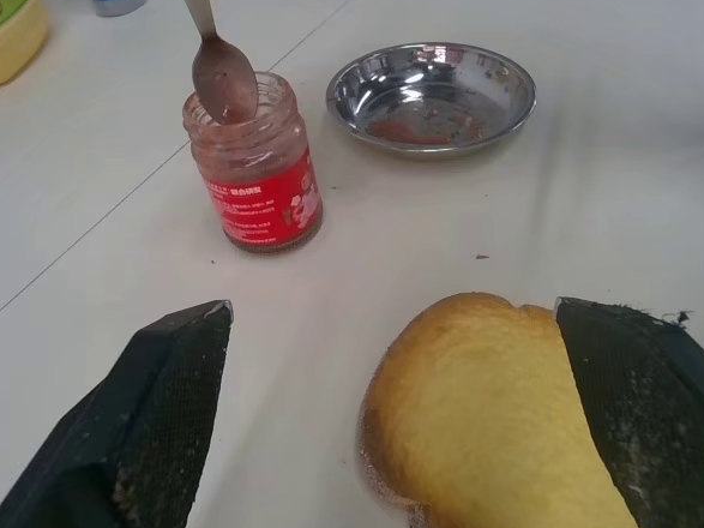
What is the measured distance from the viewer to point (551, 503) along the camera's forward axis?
146mm

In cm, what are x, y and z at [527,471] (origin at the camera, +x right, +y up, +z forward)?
(5.8, -6.8, 15.3)

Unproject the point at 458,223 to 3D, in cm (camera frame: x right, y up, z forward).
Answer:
(5.9, 2.2, 26.3)

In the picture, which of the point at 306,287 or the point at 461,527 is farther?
the point at 306,287

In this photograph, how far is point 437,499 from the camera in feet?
0.492

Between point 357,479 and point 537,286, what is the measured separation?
0.125 m

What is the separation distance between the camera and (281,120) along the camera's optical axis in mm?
215

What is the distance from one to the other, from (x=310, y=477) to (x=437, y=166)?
200 millimetres

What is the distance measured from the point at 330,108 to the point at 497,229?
14.0 cm

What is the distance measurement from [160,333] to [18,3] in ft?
1.689

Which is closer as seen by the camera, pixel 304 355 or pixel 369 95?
pixel 304 355

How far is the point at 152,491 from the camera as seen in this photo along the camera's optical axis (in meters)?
0.064

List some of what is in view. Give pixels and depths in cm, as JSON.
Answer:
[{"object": "round steel dish", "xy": [433, 96], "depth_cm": 35.1}, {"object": "spoon", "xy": [217, 66], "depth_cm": 19.8}]

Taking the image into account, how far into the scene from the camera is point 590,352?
0.088 meters

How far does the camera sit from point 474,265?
0.241m

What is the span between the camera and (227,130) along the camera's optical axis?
20.7cm

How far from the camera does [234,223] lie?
242 mm

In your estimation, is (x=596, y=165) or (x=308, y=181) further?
(x=596, y=165)
